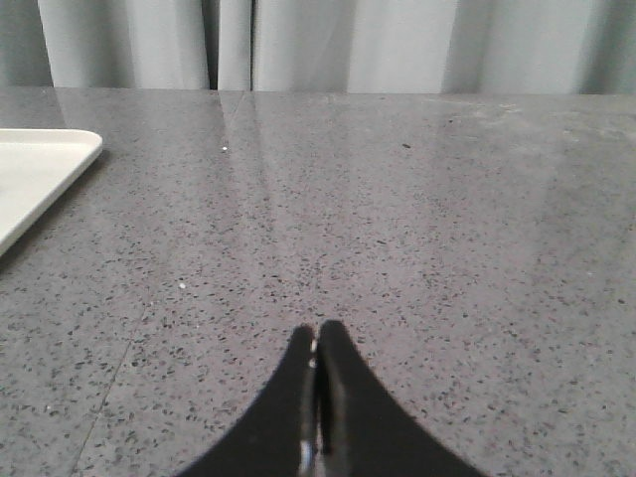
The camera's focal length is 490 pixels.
From this vantage point, how far off is the spot at (286, 194)? Measure in cm. Close to 35.2 centimeters.
Is the spot at (511, 158) further away from the camera than the spot at (63, 114)? Return a boolean. False
Can you estimate how far the spot at (63, 114) is from the spot at (511, 158)? Measure in cm. Estimated: 43.4 centimeters.
Of the spot at (44, 165) and the spot at (141, 462), which is a longer way from the camera? Looks like the spot at (44, 165).
Distance from the spot at (286, 194) to the spot at (238, 41)? Measure in cm. ~30.3 centimeters
What is the depth value of the spot at (110, 146)? Measure in cm. 42.7 centimeters from the camera.
Please tell me the depth of the spot at (238, 41) as seen from the camera. Measure in cm. 57.5 centimeters, roughly.
In three-dimensional space, how far apart are the spot at (141, 462) and the spot at (110, 146)? Measure in cm. Estimated: 32.1 centimeters.
